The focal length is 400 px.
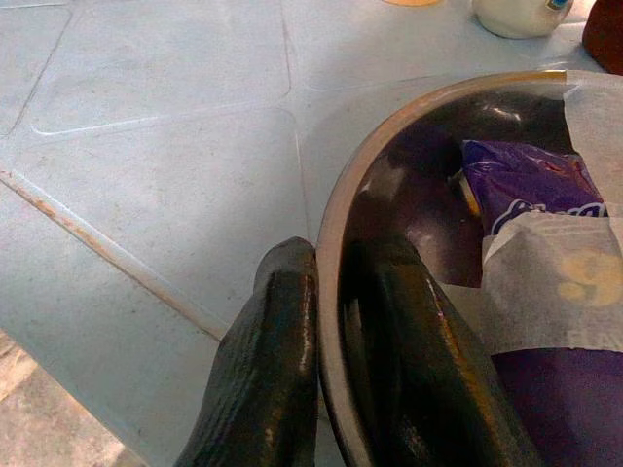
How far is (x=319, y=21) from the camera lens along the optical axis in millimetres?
199

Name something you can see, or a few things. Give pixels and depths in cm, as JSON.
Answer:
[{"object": "bowl", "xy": [389, 156], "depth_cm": 11.7}]

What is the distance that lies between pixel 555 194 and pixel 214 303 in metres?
0.10

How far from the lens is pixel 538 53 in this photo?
0.630 feet

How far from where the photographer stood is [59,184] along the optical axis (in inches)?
5.42

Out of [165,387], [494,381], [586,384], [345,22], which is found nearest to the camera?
[494,381]

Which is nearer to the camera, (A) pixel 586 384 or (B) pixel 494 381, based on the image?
(B) pixel 494 381

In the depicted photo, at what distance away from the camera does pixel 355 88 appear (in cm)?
17.1

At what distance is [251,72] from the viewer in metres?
0.17

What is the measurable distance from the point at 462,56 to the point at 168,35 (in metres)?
0.14

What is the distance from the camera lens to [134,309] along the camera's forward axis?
112 millimetres

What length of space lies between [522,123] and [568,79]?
2.0cm

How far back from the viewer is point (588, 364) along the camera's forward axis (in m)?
0.08

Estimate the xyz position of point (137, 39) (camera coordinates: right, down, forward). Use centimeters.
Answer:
(-8.1, -9.2, 18.8)

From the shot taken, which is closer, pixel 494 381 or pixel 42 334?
pixel 494 381

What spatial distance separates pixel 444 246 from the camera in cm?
12.4

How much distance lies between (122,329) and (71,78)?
0.12 meters

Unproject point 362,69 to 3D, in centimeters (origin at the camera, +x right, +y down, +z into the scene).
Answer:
(2.6, -7.3, 17.9)
